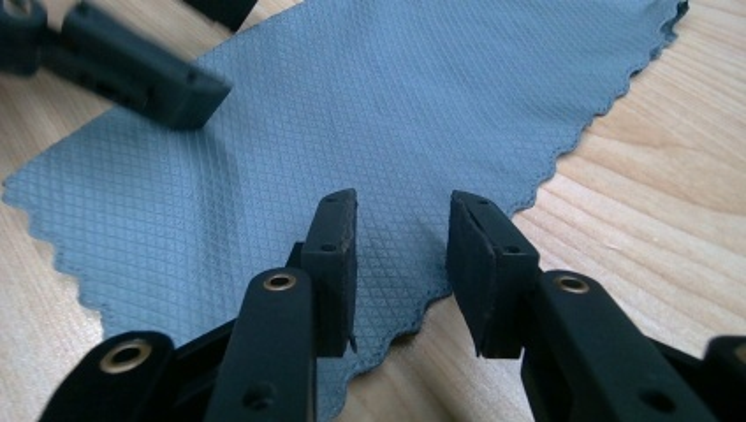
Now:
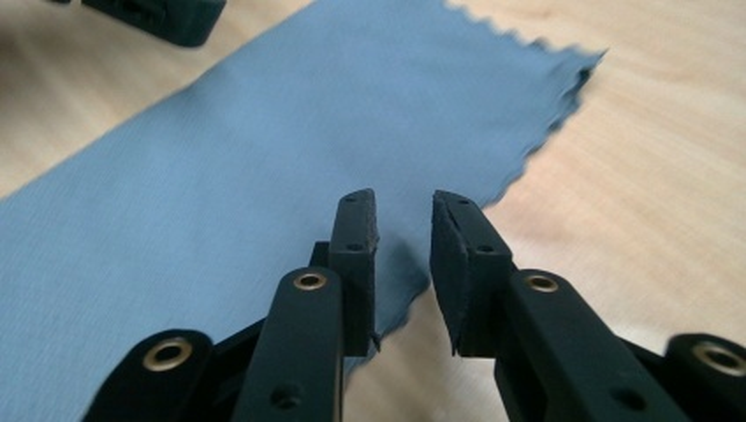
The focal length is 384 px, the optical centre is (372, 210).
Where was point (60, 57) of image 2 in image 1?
out of view
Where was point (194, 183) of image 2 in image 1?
[318, 91]
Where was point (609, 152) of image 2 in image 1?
[704, 80]
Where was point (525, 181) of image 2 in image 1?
[625, 101]
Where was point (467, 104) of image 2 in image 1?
[563, 37]
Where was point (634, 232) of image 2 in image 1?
[735, 145]
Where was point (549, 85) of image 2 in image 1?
[640, 24]
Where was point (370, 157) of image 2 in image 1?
[479, 76]
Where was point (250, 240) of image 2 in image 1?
[378, 137]
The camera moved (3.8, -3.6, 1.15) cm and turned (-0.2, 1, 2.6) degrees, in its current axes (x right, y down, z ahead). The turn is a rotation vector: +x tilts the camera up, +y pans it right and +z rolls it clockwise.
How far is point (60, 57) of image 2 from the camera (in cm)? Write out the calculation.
Same point in image 1: out of view, so can't triangulate
Estimated depth ≈ 17.2 cm
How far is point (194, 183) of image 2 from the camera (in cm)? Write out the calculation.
Same point in image 1: (318, 91)
Lens distortion: small
With the camera's turn undone = (318, 91) rotated by (0.2, -1, -2.6) degrees = (306, 92)
Shift in x = 306 - 194 = 112 px
Pixels from centre = 306 - 372 = -66 px
Depth = (focal length * move right - pixels from centre * move ahead) / shift = (384 * 3.8 - (-66) * 1.15) / 112 = (1459.2 - (-75.9)) / 112 = 1535.1 / 112 = 13.7 cm
